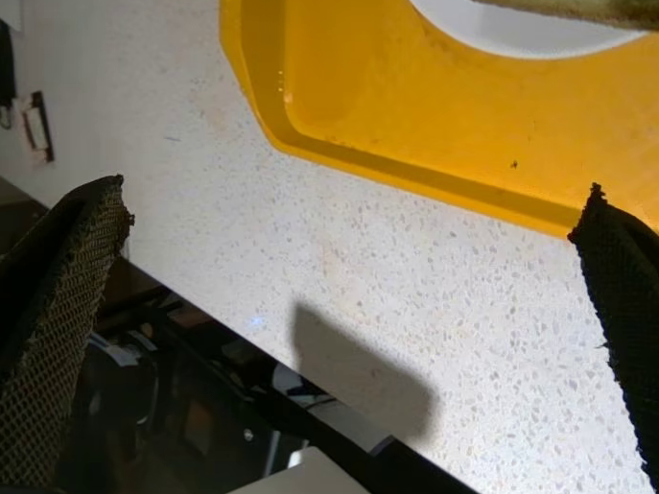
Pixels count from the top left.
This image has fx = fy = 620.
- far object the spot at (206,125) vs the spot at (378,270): The spot at (206,125).
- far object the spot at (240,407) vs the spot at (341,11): The spot at (240,407).
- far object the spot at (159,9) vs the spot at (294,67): The spot at (159,9).
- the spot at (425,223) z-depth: 36 centimeters.
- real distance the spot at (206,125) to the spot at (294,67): 12 centimeters.
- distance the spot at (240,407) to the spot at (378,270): 27 centimeters.
